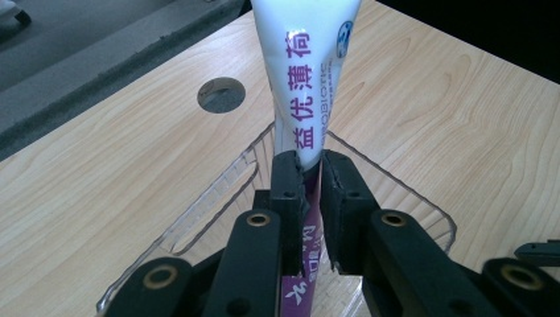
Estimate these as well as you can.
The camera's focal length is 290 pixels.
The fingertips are 5 in off the work surface.
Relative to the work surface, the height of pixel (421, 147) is 0 in.
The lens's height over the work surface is 9 in.
